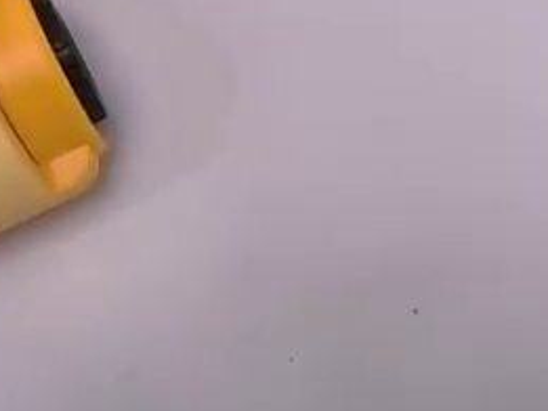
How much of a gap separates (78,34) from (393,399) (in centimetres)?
9.8

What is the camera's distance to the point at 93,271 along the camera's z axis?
0.543 ft

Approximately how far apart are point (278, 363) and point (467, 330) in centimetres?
3.8

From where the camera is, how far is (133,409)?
16.3 cm

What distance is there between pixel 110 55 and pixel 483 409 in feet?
0.341

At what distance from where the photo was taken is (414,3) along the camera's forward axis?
0.175 m

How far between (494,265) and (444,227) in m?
0.013

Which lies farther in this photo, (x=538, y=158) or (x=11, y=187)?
(x=538, y=158)

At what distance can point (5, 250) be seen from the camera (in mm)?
166

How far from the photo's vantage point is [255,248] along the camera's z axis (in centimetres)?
16.7

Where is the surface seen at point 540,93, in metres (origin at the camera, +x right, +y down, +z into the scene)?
(0.057, -0.024, 0.173)

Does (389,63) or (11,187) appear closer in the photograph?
(11,187)

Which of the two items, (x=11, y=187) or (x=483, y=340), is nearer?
(x=11, y=187)

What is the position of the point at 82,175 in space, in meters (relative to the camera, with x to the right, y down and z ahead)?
(-0.034, -0.006, 0.148)

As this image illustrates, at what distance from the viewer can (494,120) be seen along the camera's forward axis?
0.172 metres

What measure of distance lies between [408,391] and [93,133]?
78mm

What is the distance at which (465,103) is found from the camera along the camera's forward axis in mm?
172

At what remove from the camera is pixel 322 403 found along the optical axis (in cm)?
16.4

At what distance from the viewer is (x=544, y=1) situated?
176 mm

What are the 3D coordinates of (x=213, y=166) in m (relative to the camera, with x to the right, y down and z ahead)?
(-0.012, -0.008, 0.169)

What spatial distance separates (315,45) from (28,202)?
0.067 m
